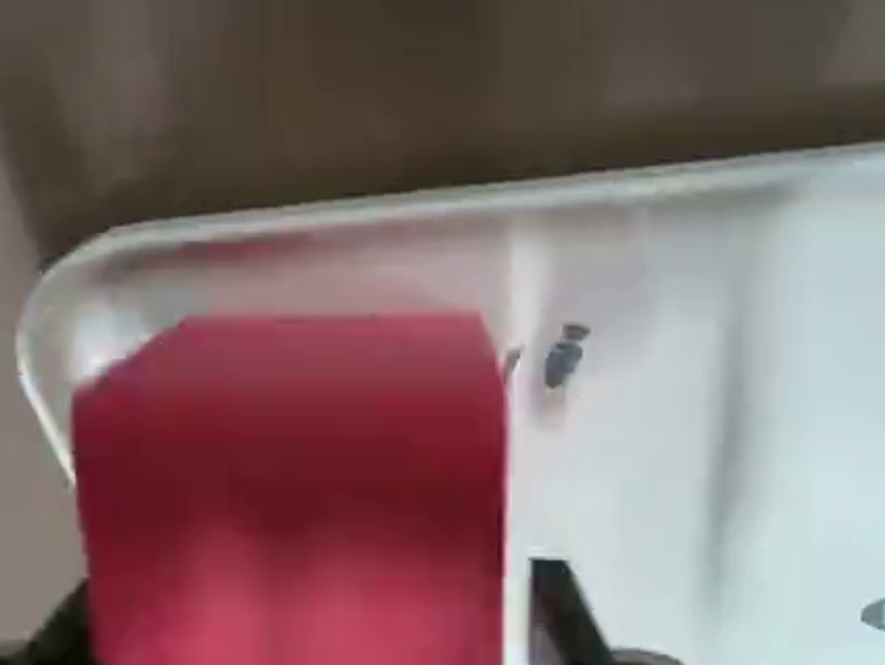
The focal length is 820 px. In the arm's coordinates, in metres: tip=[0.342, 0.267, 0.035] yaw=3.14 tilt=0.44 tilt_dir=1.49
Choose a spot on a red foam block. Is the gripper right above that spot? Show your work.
Red foam block: pixel (294, 531)
Where the gripper would land: (338, 584)
Gap right in the image ~ -0.001 m
Gap up in the image ~ 0.043 m
Image right, in the arm's axes = (cos(yaw), sin(yaw)) = (cos(3.14), sin(3.14)) = (-1.000, 0.002)
Image up, in the arm's axes = (-sin(yaw), cos(yaw)) = (-0.002, -1.000)
Move = gap right * image right + gap up * image up = -0.001 * (-1.000, 0.002) + 0.043 * (-0.002, -1.000) = (0.001, -0.043) m
Goal = tip + move = (0.342, 0.267) + (0.001, -0.043) = (0.343, 0.224) m
Distance to move = sqrt(0.001**2 + (-0.043)**2) = 0.043 m
Lined up (within 0.02 m)? 0.043 >= 0.02, so no
